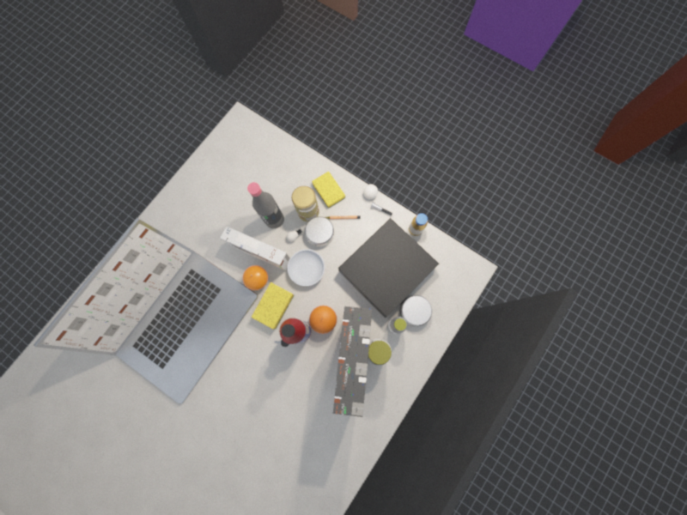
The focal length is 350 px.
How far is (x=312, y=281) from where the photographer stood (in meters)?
1.00

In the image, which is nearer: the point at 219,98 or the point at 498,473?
the point at 498,473

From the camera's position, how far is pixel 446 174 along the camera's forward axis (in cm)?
176.9

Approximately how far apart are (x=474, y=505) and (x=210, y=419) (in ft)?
3.90

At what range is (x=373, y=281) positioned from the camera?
37.56 inches

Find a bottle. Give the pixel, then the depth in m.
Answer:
[265,206], 0.901 m

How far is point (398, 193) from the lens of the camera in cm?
175.3

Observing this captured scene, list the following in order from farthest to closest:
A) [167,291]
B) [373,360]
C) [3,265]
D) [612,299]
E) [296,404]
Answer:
[3,265] > [612,299] > [167,291] > [296,404] > [373,360]

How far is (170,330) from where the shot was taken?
0.98m

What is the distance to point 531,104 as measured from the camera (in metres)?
1.84

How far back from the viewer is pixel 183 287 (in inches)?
39.67

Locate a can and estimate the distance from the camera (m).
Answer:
(319,231), 1.011 m

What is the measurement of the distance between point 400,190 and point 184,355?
1.23 m

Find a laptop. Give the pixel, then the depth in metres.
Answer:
(154, 311), 0.995 metres

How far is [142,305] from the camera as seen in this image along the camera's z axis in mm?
966

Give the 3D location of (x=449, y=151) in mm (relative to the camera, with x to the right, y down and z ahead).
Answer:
(544, -544, 1796)

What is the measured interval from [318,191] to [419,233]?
1.073 feet

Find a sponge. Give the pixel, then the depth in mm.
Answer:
[328, 189], 1051 mm

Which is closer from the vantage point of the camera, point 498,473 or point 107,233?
point 498,473

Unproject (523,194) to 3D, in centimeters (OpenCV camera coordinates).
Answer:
(89.1, -31.3, 173.6)

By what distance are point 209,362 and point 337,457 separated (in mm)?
424
